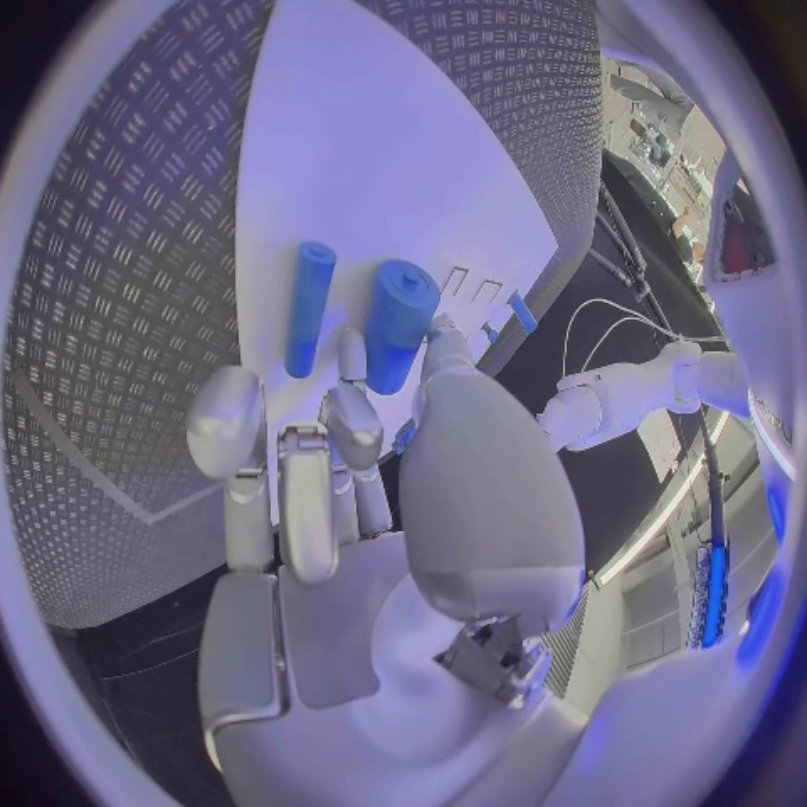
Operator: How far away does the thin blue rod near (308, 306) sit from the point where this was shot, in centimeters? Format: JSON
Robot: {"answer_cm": 7.7}
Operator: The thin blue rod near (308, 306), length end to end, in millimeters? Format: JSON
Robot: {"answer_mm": 47}
